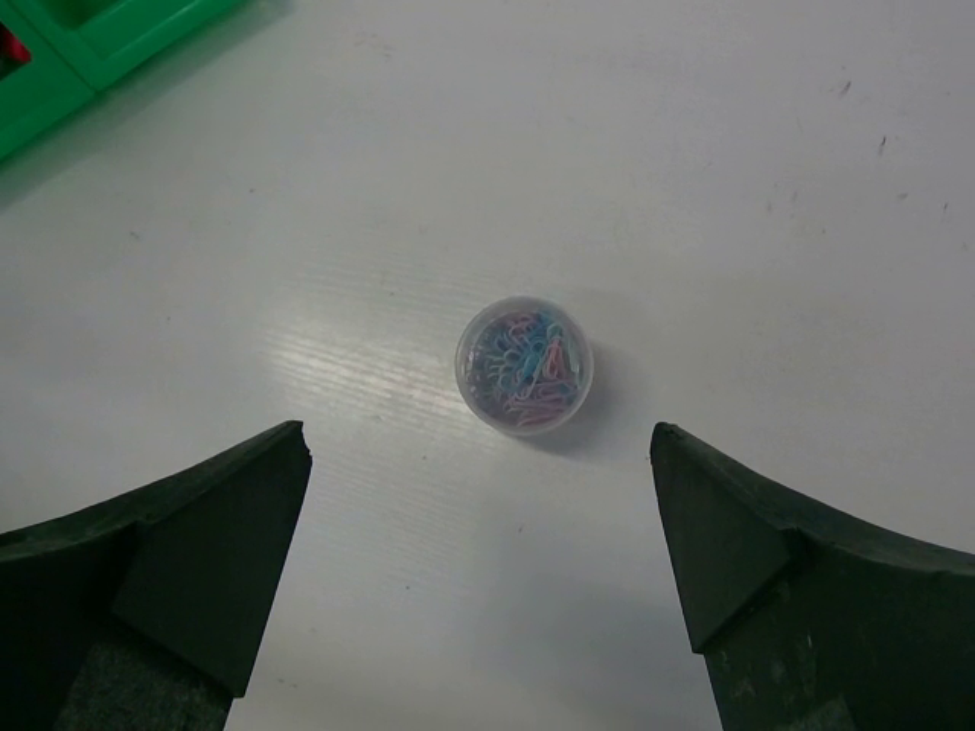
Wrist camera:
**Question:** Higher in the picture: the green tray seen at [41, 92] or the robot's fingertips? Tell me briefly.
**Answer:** The green tray seen at [41, 92] is higher in the picture.

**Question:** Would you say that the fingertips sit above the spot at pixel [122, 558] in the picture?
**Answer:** Yes.

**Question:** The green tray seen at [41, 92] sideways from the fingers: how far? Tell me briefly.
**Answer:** 10.2 inches left to line up with the green tray seen at [41, 92].

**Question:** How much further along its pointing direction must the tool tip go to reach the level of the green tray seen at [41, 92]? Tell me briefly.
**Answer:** 9.9 inches.

